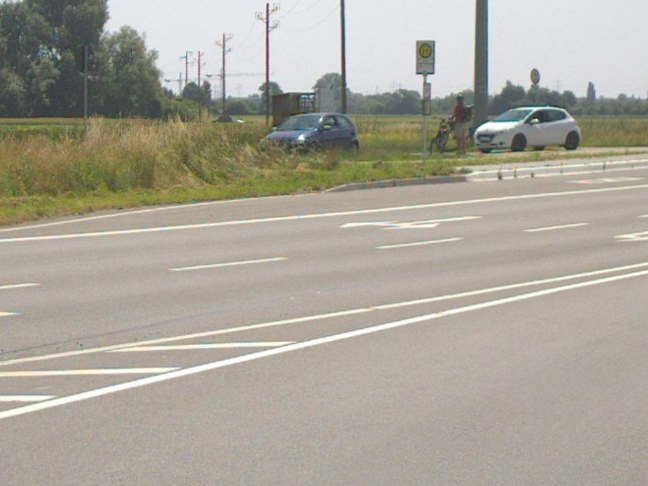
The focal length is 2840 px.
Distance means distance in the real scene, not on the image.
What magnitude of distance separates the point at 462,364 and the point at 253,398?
2.96 meters

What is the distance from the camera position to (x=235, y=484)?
12333 millimetres

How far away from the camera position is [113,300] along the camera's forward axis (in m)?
23.5

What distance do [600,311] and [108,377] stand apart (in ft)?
26.3

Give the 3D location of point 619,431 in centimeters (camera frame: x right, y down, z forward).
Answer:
(156, 99, 1517)

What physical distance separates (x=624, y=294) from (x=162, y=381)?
1069cm

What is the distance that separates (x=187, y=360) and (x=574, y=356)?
291 centimetres

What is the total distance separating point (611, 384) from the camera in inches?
699

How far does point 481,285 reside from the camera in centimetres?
2728

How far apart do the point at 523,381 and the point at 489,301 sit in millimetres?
7555

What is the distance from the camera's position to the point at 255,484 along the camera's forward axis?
12.3m

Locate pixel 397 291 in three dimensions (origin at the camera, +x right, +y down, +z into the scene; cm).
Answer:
(67, 44, 2626)

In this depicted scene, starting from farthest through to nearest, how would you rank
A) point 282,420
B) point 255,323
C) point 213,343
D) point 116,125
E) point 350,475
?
point 116,125 > point 255,323 > point 213,343 > point 282,420 > point 350,475

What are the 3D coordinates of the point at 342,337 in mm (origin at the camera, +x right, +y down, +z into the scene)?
(130, 674, 20592)

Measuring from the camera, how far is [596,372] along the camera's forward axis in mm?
18363

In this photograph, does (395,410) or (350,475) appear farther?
(395,410)

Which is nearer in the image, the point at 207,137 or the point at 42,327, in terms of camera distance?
the point at 42,327

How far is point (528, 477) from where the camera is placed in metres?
13.0

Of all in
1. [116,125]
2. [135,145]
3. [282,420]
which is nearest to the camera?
[282,420]

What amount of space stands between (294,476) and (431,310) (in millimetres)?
11042

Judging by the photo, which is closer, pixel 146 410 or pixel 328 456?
pixel 328 456

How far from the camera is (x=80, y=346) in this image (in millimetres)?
19196

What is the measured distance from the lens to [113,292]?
80.4ft
